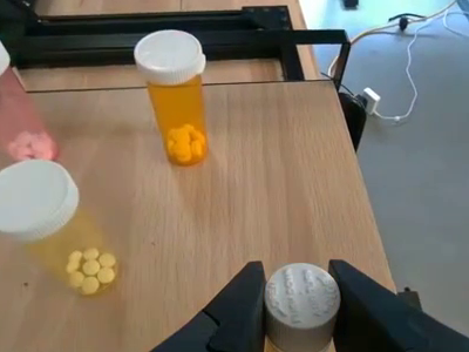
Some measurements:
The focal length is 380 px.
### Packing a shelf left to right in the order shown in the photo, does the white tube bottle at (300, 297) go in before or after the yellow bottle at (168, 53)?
after

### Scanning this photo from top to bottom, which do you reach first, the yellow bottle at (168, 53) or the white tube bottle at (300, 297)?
the yellow bottle

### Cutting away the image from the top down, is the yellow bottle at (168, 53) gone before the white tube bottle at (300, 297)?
yes

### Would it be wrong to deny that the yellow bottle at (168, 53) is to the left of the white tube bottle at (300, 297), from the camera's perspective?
yes

